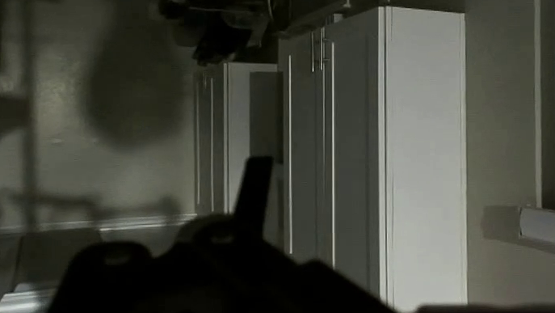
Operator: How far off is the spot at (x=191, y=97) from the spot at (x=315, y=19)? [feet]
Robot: 5.5
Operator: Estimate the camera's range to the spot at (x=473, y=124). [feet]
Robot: 6.6
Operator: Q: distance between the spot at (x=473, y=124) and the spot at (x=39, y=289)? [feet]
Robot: 6.3
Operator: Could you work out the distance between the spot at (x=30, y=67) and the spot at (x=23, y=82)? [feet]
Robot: 0.4
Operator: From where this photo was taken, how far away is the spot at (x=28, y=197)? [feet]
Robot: 13.6
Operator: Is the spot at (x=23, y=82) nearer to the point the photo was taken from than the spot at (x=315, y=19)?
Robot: No
